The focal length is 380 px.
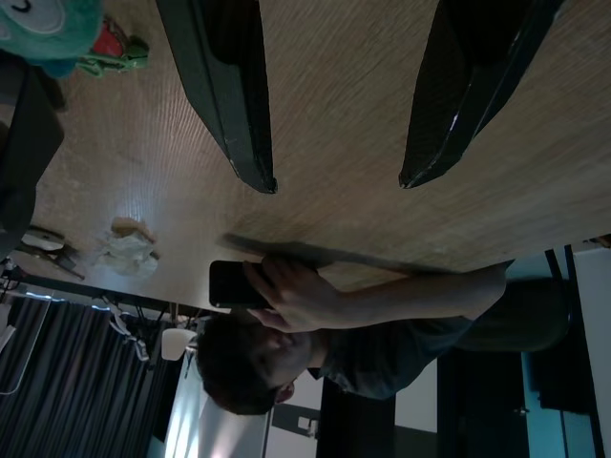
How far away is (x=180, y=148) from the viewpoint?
0.308 meters

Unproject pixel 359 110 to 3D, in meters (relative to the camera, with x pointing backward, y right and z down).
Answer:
(-0.244, 0.034, -0.079)

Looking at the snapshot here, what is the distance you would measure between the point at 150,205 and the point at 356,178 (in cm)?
23.7

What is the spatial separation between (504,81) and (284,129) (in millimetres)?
214

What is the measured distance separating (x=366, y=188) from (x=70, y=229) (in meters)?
0.431

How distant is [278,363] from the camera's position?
679 millimetres

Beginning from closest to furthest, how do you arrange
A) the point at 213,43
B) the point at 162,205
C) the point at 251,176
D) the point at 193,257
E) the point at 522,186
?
the point at 213,43, the point at 251,176, the point at 522,186, the point at 162,205, the point at 193,257

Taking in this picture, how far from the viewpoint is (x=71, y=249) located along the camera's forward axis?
0.622m

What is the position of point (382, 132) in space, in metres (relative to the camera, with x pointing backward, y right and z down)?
(-0.261, 0.052, -0.069)

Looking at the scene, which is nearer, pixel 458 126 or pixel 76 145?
pixel 458 126

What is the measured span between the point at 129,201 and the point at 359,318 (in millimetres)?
309

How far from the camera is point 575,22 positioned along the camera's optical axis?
0.176 m

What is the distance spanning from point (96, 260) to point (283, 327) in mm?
370

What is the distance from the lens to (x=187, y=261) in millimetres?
612

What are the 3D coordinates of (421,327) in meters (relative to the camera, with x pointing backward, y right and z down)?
(-0.596, 0.179, 0.146)

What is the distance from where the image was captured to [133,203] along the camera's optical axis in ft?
1.388

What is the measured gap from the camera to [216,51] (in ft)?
0.202

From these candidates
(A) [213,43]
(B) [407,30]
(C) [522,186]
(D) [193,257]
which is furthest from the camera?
(D) [193,257]

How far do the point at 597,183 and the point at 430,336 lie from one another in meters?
0.362

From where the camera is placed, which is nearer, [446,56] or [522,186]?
[446,56]

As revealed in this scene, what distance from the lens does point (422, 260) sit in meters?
0.491

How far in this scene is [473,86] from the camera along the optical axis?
0.068 m

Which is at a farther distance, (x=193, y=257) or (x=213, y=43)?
(x=193, y=257)
